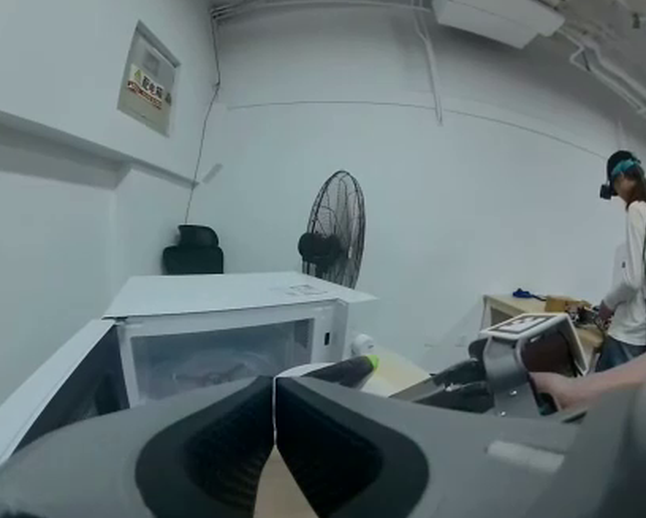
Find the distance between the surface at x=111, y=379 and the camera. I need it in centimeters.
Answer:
18.1 cm
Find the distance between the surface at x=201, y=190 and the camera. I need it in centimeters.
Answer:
160.6 cm
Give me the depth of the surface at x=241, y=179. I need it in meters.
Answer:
1.655 m
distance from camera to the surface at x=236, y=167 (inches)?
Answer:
64.8 in
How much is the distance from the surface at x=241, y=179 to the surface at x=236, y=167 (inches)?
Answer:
4.3 in
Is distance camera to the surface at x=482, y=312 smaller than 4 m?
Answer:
yes
